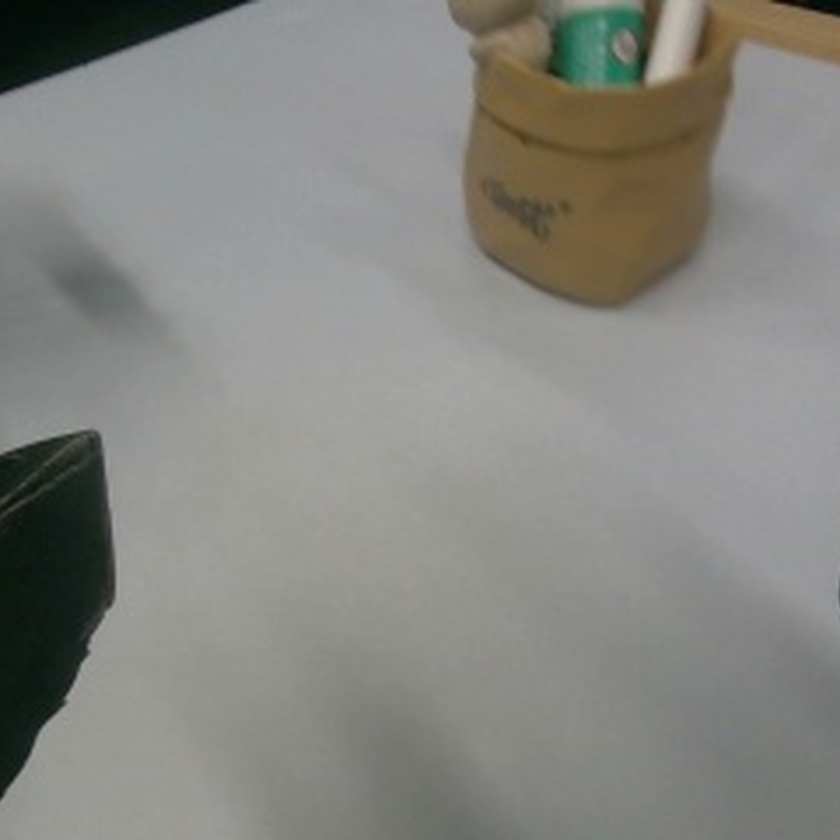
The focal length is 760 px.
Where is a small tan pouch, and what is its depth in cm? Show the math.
Position in the image: (586, 155)
Opposite edges: (469, 135), (709, 164)
Size in pixels = sqrt((709 - 469)^2 + (164 - 135)^2) = 242 px
True size ≈ 7.5 cm
Distance from the camera = focal length * true size / size in pixels = 760 * 7.5 / 242 = 23.6 cm
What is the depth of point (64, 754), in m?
0.176
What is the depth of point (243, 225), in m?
0.320
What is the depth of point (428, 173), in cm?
33.1
